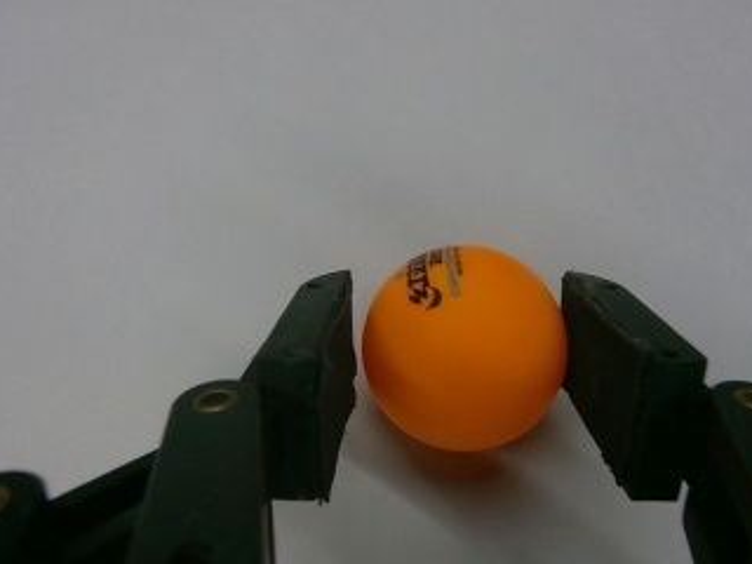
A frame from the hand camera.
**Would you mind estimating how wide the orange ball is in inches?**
about 1.3 in

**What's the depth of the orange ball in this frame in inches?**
about 3.1 in

